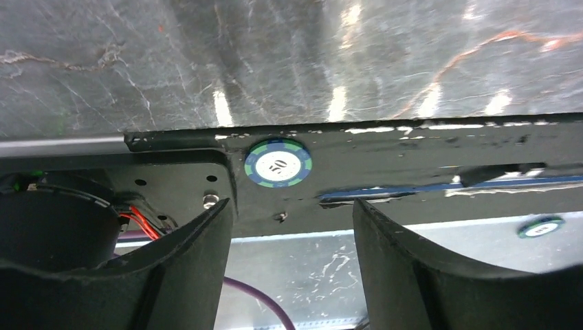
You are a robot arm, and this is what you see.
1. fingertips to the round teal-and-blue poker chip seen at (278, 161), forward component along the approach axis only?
3.2 cm
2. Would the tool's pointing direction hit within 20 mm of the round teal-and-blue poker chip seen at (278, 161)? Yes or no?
yes
